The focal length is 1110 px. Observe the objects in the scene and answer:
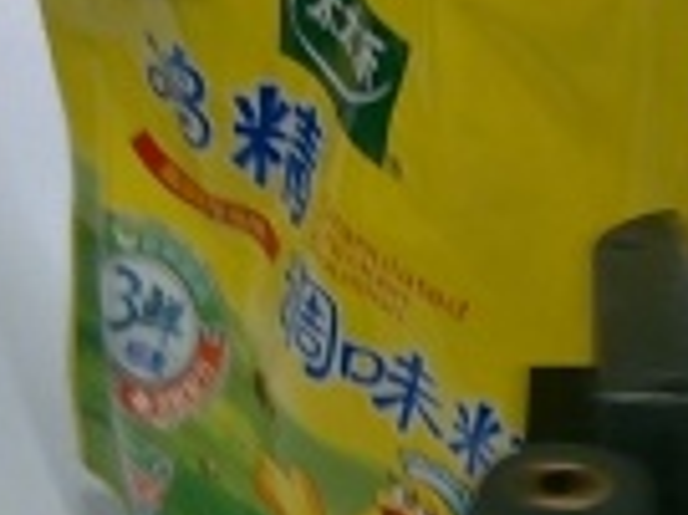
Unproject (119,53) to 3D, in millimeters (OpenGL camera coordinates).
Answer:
(-35, 33, -192)

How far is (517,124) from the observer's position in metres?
0.13

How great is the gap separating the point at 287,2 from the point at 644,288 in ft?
0.26

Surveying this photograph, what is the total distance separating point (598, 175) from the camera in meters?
0.12

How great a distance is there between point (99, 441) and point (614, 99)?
0.612 feet

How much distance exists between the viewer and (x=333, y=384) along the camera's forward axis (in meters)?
0.18

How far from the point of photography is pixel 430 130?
13.9 centimetres

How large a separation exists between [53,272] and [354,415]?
183 millimetres

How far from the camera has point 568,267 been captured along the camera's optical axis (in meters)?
0.13

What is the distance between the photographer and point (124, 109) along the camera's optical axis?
19.8cm

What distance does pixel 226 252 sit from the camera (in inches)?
7.61

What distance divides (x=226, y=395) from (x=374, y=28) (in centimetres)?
9.2

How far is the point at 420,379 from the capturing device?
0.17 metres

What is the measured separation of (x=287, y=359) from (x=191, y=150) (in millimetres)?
37

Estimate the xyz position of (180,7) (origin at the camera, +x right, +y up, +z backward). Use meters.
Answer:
(-0.023, 0.038, -0.175)

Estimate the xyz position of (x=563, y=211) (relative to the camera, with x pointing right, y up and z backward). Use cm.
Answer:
(2.6, 0.5, -13.1)

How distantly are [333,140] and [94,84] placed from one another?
0.06m

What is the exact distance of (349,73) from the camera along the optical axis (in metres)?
0.15
